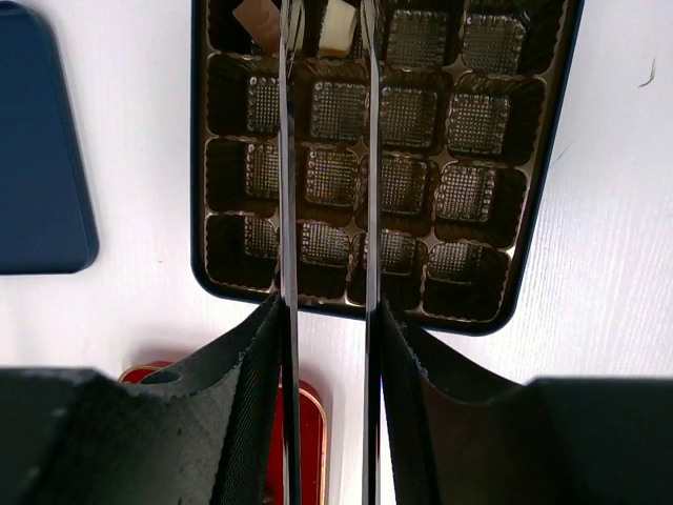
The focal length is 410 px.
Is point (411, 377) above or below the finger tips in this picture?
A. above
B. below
B. below
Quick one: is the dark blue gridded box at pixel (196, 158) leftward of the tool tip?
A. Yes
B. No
A. Yes
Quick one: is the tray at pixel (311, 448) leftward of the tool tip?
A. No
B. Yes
B. Yes
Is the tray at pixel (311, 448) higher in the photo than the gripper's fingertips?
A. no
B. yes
A. no
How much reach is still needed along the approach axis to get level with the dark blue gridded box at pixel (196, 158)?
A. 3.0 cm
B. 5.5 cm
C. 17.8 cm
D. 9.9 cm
D. 9.9 cm
